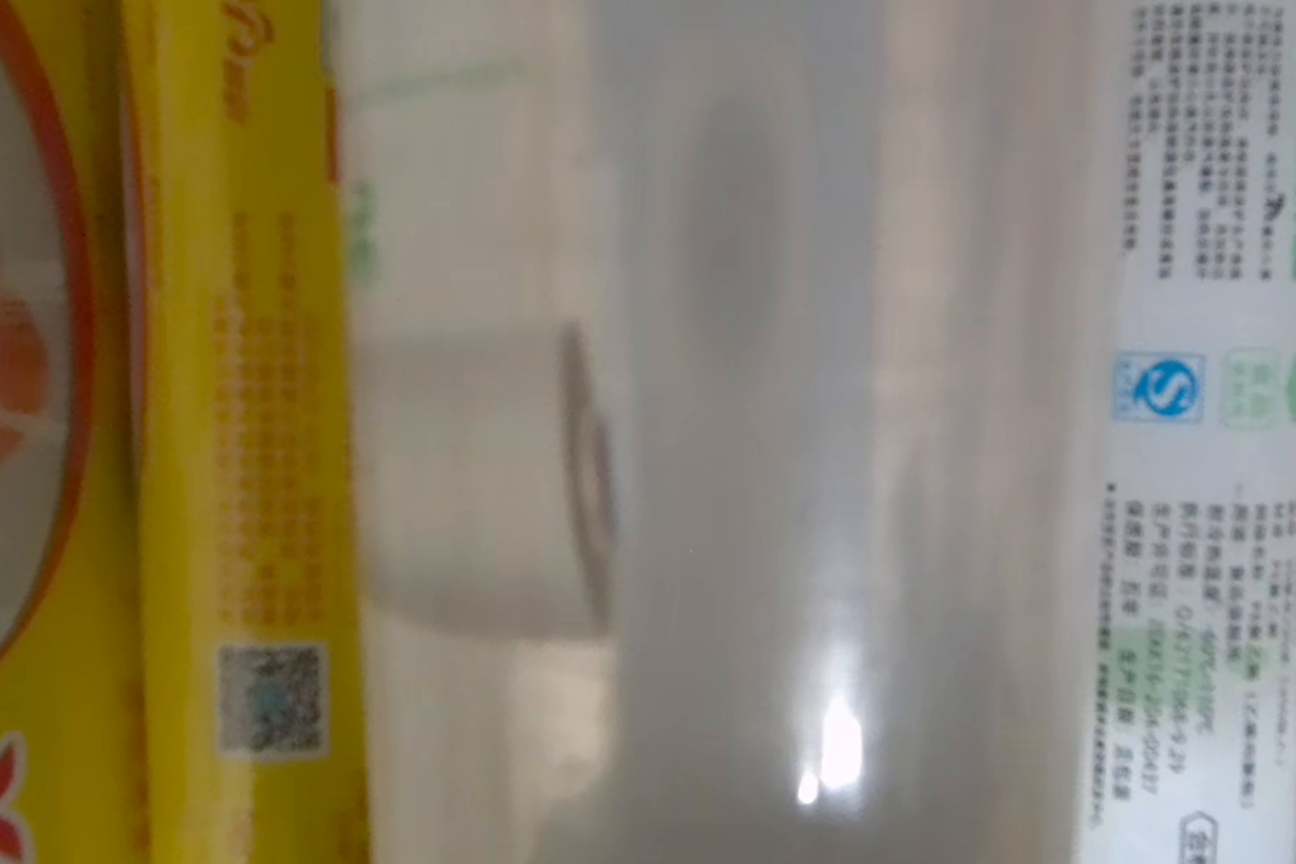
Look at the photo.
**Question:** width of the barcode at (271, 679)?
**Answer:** 1 centimeter.

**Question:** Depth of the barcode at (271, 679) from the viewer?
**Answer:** 9 centimeters.

